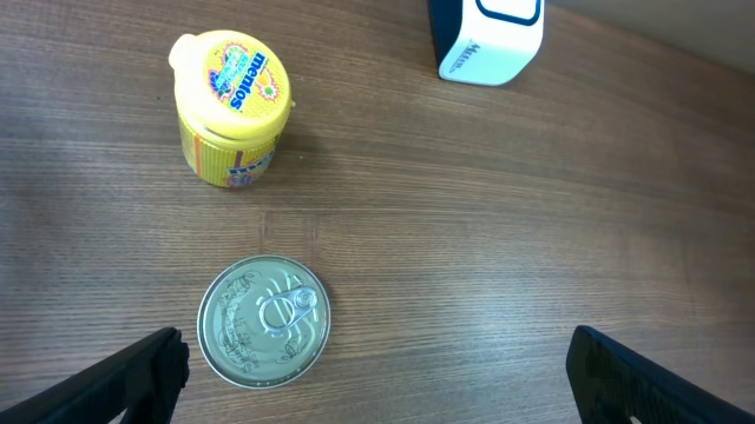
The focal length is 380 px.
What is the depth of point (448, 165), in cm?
34.1
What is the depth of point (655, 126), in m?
0.486
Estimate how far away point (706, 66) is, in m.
0.578
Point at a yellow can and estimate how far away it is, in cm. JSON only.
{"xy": [234, 101], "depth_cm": 17.5}
